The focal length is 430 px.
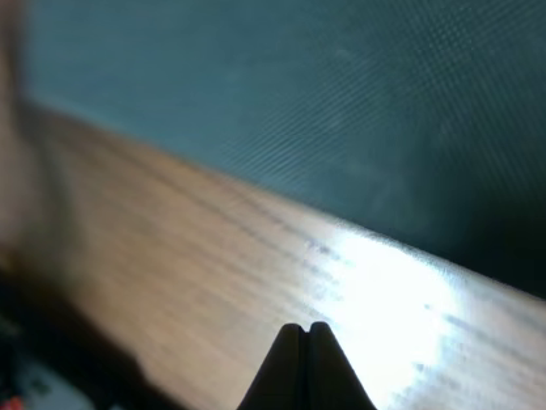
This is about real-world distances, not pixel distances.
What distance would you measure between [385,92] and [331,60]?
24 mm

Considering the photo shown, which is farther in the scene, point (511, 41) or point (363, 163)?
point (363, 163)

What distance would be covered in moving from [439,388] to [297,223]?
0.082m

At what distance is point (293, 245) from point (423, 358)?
6.6 cm

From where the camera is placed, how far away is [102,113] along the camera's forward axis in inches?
8.79

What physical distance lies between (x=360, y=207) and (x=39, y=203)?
0.203 metres

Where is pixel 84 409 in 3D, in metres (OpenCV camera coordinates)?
(-0.098, 0.107, 0.229)

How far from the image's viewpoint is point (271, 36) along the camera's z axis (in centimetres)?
16.6

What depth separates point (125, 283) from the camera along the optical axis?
236 millimetres

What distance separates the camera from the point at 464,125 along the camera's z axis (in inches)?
5.29

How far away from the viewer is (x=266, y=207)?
0.181 metres

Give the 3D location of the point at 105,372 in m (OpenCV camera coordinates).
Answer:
(-0.097, 0.097, 0.253)

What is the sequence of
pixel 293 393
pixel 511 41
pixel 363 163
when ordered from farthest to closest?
pixel 363 163, pixel 511 41, pixel 293 393

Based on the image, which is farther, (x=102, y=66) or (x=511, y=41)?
(x=102, y=66)

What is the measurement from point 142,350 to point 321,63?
0.588 feet

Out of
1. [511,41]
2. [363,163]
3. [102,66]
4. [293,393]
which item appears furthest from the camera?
[102,66]

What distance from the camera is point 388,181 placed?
15.1cm

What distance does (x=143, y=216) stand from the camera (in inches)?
8.70

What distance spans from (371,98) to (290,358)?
0.104 meters

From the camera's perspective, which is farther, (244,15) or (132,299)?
(132,299)

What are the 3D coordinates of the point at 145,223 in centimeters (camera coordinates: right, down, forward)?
(-6.4, 0.9, 22.1)

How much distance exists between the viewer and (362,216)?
0.158 m

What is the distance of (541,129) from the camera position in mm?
123
